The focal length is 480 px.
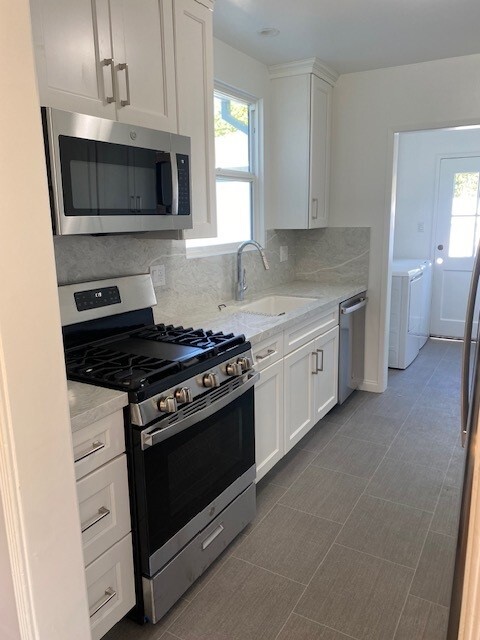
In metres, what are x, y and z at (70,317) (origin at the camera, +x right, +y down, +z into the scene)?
(-0.68, -0.01, 1.93)

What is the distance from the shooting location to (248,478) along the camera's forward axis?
7.18ft

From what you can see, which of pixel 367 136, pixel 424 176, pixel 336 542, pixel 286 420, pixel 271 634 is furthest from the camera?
pixel 424 176

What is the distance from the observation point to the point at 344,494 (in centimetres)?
254

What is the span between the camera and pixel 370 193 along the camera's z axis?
12.1 ft

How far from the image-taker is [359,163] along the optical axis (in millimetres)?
3697

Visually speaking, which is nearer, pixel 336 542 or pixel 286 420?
pixel 336 542

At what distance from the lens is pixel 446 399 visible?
379cm

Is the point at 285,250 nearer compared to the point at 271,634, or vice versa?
the point at 271,634

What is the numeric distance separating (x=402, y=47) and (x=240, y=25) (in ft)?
3.62

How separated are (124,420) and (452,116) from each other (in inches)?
121

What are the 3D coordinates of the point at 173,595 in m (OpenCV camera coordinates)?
(-0.24, 1.00, 1.75)

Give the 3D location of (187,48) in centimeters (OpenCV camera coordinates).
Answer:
(-23, -118, 210)

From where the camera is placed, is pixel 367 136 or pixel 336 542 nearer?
pixel 336 542

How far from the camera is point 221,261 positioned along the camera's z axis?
3.01 metres

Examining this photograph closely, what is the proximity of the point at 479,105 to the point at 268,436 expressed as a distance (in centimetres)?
263

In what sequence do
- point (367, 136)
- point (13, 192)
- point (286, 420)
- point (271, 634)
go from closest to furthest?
point (13, 192), point (271, 634), point (286, 420), point (367, 136)

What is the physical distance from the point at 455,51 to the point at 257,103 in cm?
132

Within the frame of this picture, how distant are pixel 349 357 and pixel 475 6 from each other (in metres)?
2.26

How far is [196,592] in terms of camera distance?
1.89 m

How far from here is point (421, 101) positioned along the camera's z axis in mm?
3410

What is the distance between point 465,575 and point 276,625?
1.16 metres

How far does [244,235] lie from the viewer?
342 cm
